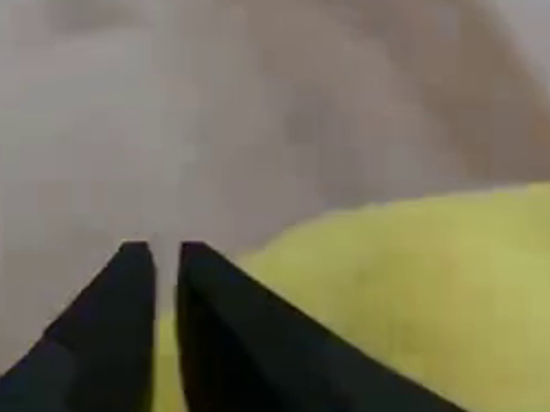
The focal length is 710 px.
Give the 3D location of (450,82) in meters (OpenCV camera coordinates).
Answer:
(0.039, -0.029, 0.178)

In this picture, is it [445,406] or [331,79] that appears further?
[331,79]

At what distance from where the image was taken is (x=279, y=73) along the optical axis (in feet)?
0.548

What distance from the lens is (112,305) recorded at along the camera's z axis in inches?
3.12

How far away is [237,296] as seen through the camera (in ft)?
0.285

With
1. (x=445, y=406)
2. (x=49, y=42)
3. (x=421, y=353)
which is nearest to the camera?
(x=445, y=406)

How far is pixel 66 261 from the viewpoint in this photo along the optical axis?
0.134 metres

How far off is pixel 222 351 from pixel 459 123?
107mm

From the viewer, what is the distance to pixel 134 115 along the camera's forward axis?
0.152 metres

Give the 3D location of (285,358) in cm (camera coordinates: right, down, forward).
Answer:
(0.1, 1.5, 7.2)

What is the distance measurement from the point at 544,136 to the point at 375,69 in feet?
0.129

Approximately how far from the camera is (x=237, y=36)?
0.169 meters

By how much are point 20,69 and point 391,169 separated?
0.275ft

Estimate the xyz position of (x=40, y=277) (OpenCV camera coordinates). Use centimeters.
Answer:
(-4.4, 1.4, 13.1)

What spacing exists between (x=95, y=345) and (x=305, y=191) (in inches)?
3.52

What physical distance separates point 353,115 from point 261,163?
2.6 centimetres

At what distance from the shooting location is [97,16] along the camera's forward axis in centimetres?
16.2

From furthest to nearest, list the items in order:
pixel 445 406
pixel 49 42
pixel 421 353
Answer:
pixel 49 42 > pixel 421 353 > pixel 445 406

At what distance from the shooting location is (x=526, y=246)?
0.148 m

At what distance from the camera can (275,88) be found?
0.165 meters

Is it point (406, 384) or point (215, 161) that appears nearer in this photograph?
point (406, 384)

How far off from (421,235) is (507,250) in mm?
16

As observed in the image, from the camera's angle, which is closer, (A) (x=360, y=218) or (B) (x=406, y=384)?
(B) (x=406, y=384)
